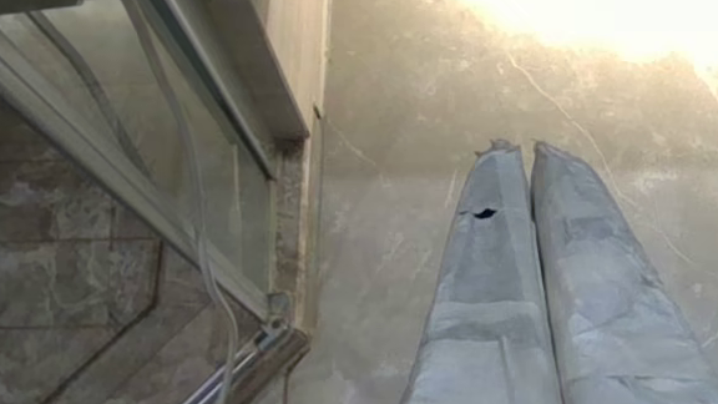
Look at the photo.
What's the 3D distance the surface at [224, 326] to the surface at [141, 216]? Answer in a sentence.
Taking depth into account, the surface at [224, 326] and the surface at [141, 216] are 23.1 cm apart.
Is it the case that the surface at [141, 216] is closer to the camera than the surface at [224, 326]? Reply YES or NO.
YES
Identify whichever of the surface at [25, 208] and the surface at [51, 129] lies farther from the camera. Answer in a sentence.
As for the surface at [25, 208] and the surface at [51, 129], the farther away is the surface at [25, 208].
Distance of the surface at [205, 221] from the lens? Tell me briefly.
The depth of the surface at [205, 221] is 51.7 cm.
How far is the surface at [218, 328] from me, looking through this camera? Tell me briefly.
The scene depth at the surface at [218, 328] is 64.6 cm.
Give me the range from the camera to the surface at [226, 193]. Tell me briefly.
The depth of the surface at [226, 193] is 56.9 cm.
